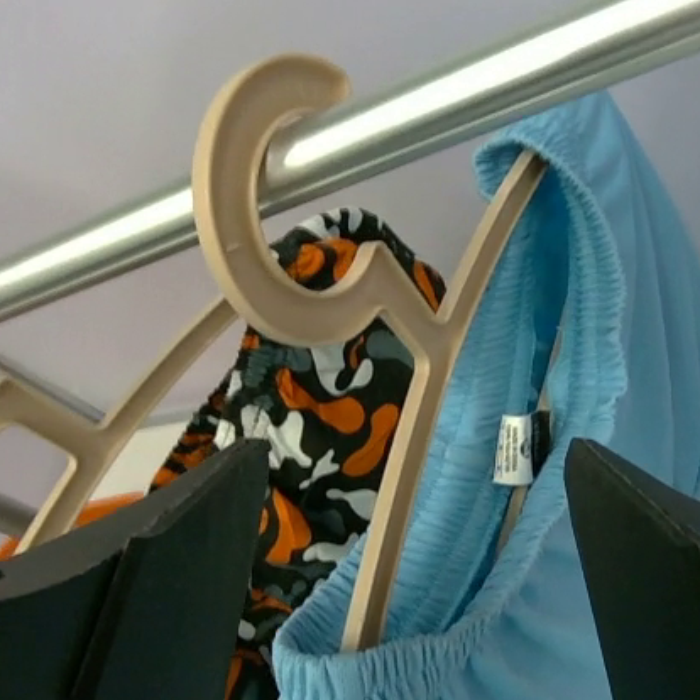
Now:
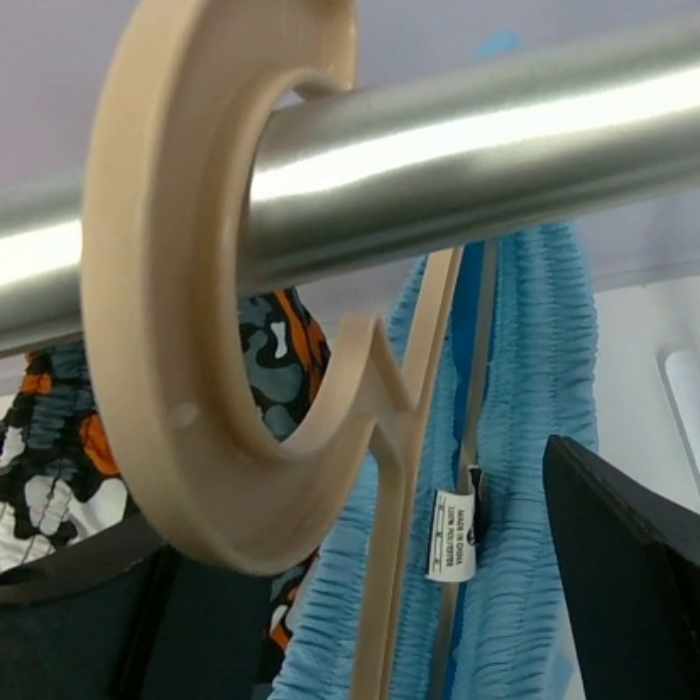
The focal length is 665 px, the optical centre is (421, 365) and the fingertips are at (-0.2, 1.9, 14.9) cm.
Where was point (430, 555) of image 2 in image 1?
[495, 464]
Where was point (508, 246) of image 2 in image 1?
[571, 234]
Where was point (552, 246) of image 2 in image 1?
[590, 227]
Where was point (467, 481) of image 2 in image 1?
[532, 413]
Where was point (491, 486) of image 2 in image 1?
[556, 422]
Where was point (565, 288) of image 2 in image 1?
[603, 259]
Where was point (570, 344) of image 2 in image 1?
[607, 303]
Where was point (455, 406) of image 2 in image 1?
[534, 364]
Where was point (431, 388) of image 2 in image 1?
[470, 318]
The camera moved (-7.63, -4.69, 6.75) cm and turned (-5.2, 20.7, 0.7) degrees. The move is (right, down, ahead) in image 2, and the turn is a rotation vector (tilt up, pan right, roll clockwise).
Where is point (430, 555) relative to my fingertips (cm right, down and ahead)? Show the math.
In image 1: (495, 464)
Lens distortion: small
Without the rotation = (495, 464) rotated by (5.2, -20.7, -0.7) degrees = (252, 405)
Disparity in x = 252 − 430 = -178 px
Pixels from centre = 252 − 421 = -169 px
Depth = (focal length × move right − pixels from centre × move ahead) ÷ disparity = (665 × (-7.63) − (-169) × 6.75) ÷ (-178) = (-5073.95 − (-1140.75)) ÷ (-178) = -3933.2 ÷ (-178) = 22.1 cm
Right of the camera = (x − centre x) × depth ÷ focal length = (430 − 421) × 22.1 ÷ 665 = 0.3 cm
Down from the camera = (y − centre y) × depth ÷ focal length = (555 − 365) × 22.1 ÷ 665 = 6.3 cm
From the fingertips = (right, down, depth) − fingertips = (0.3, 6.3, 22.1) − (-0.2, 1.9, 14.9) = (0.5, 4.4, 7.2) cm
Would closing now pinch that exact spot? no
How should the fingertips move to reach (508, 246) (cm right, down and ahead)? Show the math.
In image 1: (571, 234)
Lens distortion: small
Without the rotation = (571, 234) rotated by (5.2, -20.7, -0.7) degrees = (326, 171)
Disparity in x = 326 − 508 = -182 px
Pixels from centre = 326 − 421 = -95 px
Depth = (focal length × move right − pixels from centre × move ahead) ÷ disparity = (665 × (-7.63) − (-95) × 6.75) ÷ (-182) = (-5073.95 − (-641.25)) ÷ (-182) = -4432.7 ÷ (-182) = 24.4 cm
Right of the camera = (x − centre x) × depth ÷ focal length = (508 − 421) × 24.4 ÷ 665 = 3.2 cm
Down from the camera = (y − centre y) × depth ÷ focal length = (246 − 365) × 24.4 ÷ 665 = -4.4 cm
From the fingertips = (right, down, depth) − fingertips = (3.2, -4.4, 24.4) − (-0.2, 1.9, 14.9) = (3.4, -6.3, 9.5) cm
Would closing now pinch that exact spot? no
